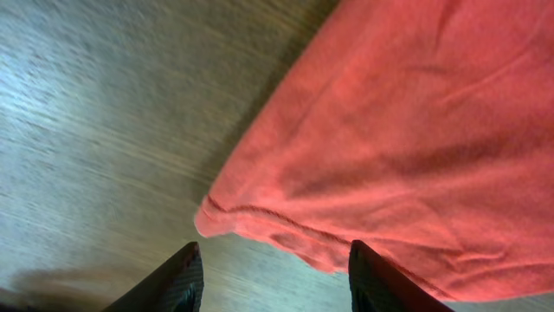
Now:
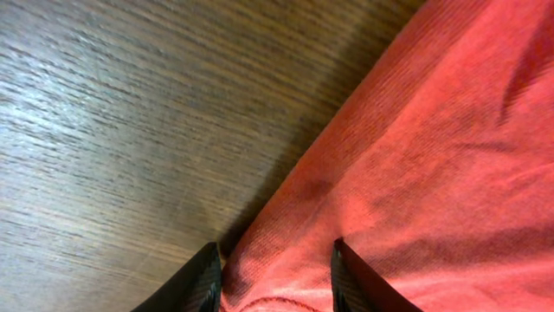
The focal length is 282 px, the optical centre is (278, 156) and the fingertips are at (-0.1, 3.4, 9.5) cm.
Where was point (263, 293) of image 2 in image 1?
[250, 200]
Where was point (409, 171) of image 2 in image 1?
[370, 90]
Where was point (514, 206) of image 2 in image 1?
[449, 126]
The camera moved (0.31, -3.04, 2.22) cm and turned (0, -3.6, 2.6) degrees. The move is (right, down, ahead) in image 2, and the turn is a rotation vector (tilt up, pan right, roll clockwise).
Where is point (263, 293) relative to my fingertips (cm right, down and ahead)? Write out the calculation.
Match in image 1: (250, 200)
Lens distortion: small
Without the rotation = (250, 200) rotated by (0, 3.6, -2.6) degrees = (270, 201)
Parallax in y = 201 - 293 = -92 px
Pixels from centre = 201 - 156 = 45 px
Depth = (focal length × move down - pixels from centre × move ahead) / parallax = (282 × (-3.04) - 45 × 2.22) / (-92) = (-857.28 - 99.9) / (-92) = -957.18 / (-92) = 10.4 cm
Right of the camera = (x - centre x) × depth / focal length = (263 - 278) × 10.4 / 282 = -0.6 cm
Down from the camera = (y - centre y) × depth / focal length = (293 - 156) × 10.4 / 282 = 5.1 cm
From the fingertips = (right, down, depth) - fingertips = (-0.6, 5.1, 10.4) - (-0.1, 3.4, 9.5) = (-0.5, 1.7, 0.9) cm
Between the fingers? no
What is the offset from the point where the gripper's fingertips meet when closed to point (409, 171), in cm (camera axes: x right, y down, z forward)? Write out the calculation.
Match in image 1: (370, 90)
Lens distortion: small
Without the rotation = (370, 90) rotated by (0, 3.6, -2.6) degrees = (387, 84)
Parallax in y = 84 - 171 = -87 px
Pixels from centre = 84 - 156 = -72 px
Depth = (focal length × move down - pixels from centre × move ahead) / parallax = (282 × (-3.04) - (-72) × 2.22) / (-87) = (-857.28 - (-159.84)) / (-87) = -697.44 / (-87) = 8.0 cm
Right of the camera = (x - centre x) × depth / focal length = (409 - 278) × 8.0 / 282 = 3.7 cm
Down from the camera = (y - centre y) × depth / focal length = (171 - 156) × 8.0 / 282 = 0.4 cm
From the fingertips = (right, down, depth) - fingertips = (3.7, 0.4, 8.0) - (-0.1, 3.4, 9.5) = (3.8, -3.0, -1.5) cm
Between the fingers? no
